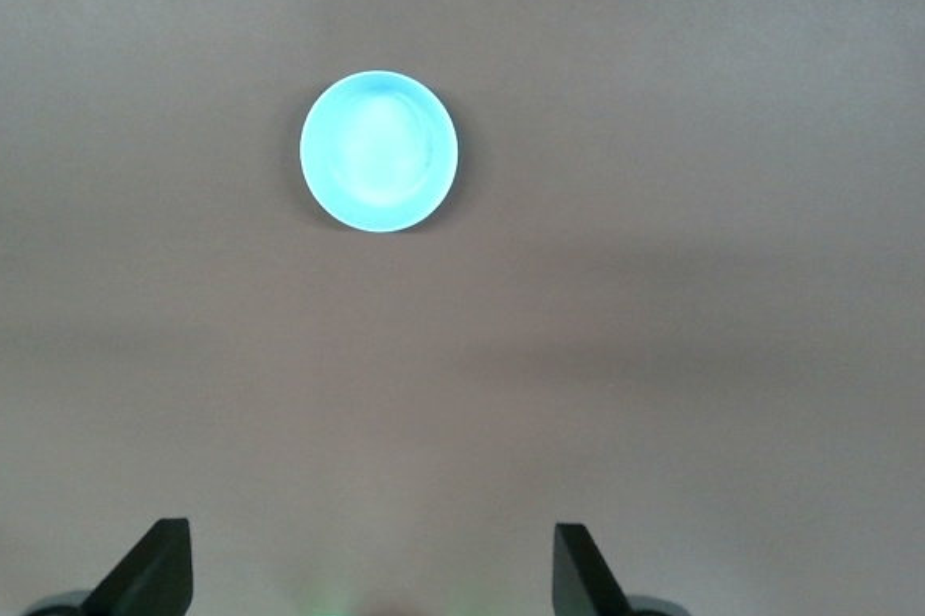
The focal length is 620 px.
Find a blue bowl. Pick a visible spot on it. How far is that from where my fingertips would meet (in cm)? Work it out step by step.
Where the fingertips would meet: pixel (378, 536), depth ≈ 16.4 cm
Blue bowl: pixel (377, 134), depth ≈ 50.1 cm
Forward = object depth - fingertip depth = 50.1 - 16.4 = 33.7 cm
Right of the fingertips ≈ -2.3 cm
Down from the fingertips ≈ -20.4 cm
Distance = √(forward² + right² + down²) = √(33.7² + (-2.3)² + (-20.4)²) = 39.5 cm
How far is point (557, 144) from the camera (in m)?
0.508
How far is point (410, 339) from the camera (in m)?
0.564
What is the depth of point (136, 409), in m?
0.583
